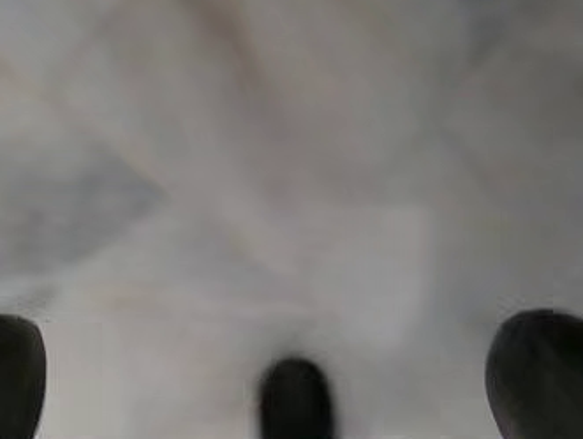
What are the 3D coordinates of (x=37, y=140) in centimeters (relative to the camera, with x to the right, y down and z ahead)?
(-23.1, -7.2, 64.5)

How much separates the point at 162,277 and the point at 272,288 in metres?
0.098

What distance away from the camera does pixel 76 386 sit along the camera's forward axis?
62.5cm

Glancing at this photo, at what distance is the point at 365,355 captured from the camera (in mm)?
639

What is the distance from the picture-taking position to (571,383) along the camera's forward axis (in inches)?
3.17

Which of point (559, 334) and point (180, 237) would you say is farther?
point (180, 237)

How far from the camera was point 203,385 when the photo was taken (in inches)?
24.82

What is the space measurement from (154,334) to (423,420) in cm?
25.3

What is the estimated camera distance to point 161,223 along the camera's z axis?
63.9cm

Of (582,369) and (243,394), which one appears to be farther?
(243,394)

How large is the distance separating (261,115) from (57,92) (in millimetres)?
188

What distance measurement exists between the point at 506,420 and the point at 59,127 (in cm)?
60.6

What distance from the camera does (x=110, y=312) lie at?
0.631 metres

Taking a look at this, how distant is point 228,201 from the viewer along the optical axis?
64.2 cm

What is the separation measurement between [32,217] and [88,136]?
90 millimetres

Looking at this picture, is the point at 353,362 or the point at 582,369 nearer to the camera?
the point at 582,369

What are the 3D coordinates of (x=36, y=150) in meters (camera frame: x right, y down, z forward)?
(-0.233, -0.062, 0.644)

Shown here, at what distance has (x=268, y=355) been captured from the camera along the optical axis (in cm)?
63.5

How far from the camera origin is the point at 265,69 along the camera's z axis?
65.5cm

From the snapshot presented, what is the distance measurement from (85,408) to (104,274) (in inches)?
4.86

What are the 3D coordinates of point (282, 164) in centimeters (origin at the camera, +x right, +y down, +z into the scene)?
(-0.9, -4.7, 64.7)
